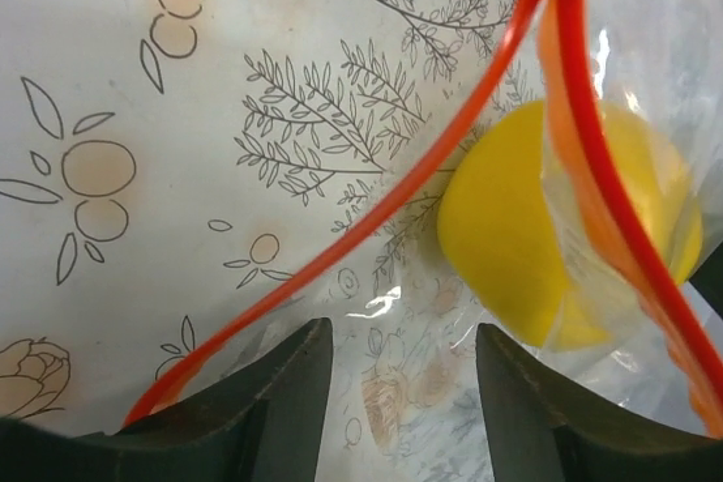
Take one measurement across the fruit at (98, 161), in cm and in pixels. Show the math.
True size ≈ 1.0 cm
Edges: (98, 141), (98, 196)
Size in pixels = 196 - 141 = 55 px
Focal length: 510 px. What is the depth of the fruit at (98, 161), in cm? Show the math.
Distance from the camera = focal length · true size / size in pixels = 510 · 1.0 / 55 = 9.3 cm
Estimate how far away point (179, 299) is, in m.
0.12
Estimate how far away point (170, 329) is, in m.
0.12
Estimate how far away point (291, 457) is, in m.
0.10
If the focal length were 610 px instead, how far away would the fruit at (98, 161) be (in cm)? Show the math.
Distance from the camera = focal length · true size / size in pixels = 610 · 1.0 / 55 = 11.1 cm
